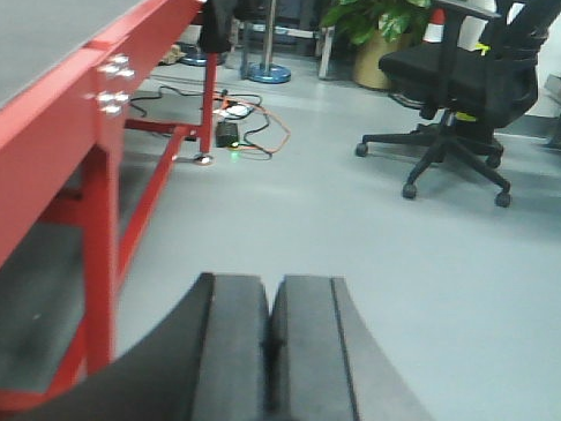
Is it point (454, 49) or point (227, 17) that's farther from the camera?
Point (454, 49) is deeper.
When you look at this picture and think about how far things are from the camera, which would you say is nearer, point (50, 288) or point (238, 332)?
Point (238, 332) is closest.
What's the distance from my viewpoint to point (429, 178), in m? Round it.
The camera is 2.4 m from point (429, 178).
